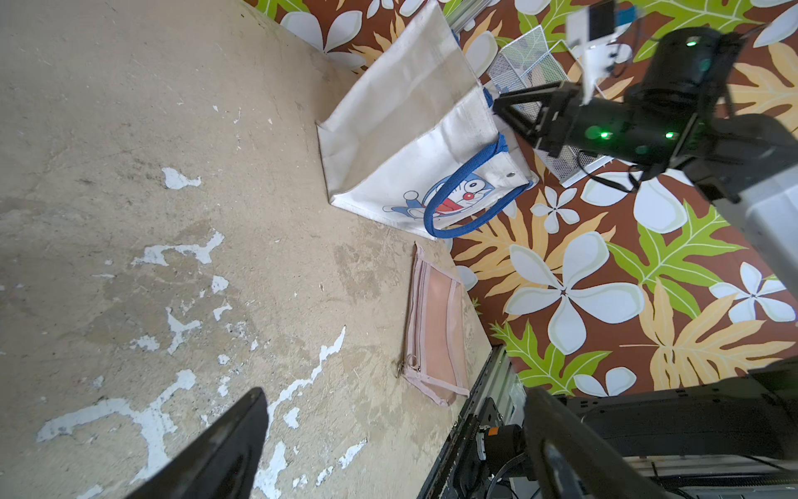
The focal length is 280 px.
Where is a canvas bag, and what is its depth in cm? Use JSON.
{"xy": [419, 165], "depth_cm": 38.2}
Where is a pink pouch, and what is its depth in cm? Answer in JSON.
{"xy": [433, 362], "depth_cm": 40.9}
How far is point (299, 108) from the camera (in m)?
0.442
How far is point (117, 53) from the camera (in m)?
0.256
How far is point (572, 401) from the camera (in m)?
0.397
